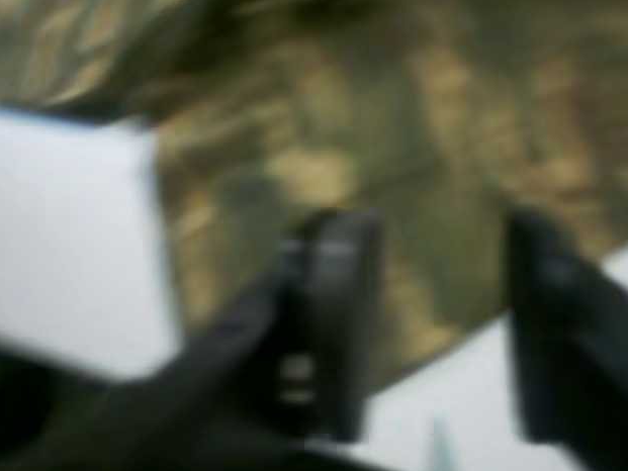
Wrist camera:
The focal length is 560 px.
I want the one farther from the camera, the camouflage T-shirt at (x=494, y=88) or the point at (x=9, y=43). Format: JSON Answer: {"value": "point at (x=9, y=43)"}
